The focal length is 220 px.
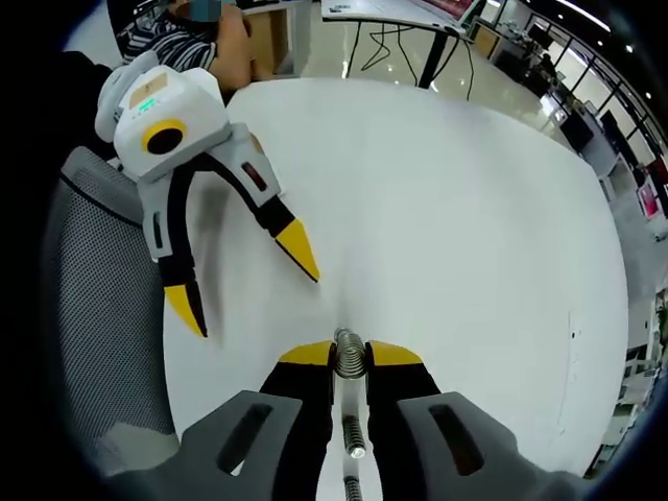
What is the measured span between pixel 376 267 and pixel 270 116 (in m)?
0.274

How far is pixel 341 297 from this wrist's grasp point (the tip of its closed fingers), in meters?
0.079

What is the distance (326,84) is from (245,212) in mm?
290

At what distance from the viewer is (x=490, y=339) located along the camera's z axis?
0.192 metres

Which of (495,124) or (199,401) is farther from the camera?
(495,124)

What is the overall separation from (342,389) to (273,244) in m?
0.156

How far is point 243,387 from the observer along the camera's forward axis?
6.53 inches

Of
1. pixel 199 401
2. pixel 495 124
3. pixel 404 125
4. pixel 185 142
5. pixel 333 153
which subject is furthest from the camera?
pixel 495 124

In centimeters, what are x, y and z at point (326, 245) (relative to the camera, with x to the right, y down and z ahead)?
(-1.5, -0.3, 21.9)

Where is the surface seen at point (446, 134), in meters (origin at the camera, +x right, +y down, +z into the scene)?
(0.168, -0.184, 0.293)

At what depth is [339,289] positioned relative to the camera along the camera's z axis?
8.08 inches

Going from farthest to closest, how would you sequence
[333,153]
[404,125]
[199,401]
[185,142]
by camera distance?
1. [404,125]
2. [333,153]
3. [199,401]
4. [185,142]

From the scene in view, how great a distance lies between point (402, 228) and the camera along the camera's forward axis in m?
0.231

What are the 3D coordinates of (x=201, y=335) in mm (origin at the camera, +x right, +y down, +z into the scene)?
(-111, 70, 141)

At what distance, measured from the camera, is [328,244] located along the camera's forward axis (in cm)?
22.0

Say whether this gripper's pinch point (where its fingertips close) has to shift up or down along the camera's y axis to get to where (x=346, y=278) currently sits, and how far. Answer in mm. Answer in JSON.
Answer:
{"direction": "up", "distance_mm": 33}

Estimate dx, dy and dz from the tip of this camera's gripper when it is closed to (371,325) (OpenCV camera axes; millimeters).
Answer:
(23, 9, 70)

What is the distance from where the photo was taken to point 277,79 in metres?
0.332

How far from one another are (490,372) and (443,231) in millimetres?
176

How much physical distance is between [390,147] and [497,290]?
228 millimetres

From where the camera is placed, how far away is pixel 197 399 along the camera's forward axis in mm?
154

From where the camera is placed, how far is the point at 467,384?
174 mm

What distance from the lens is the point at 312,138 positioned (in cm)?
27.0

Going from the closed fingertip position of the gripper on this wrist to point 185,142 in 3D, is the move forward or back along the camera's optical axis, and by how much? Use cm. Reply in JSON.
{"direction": "back", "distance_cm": 3.7}

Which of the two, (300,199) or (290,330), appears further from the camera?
(300,199)

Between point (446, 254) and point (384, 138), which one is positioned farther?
point (384, 138)
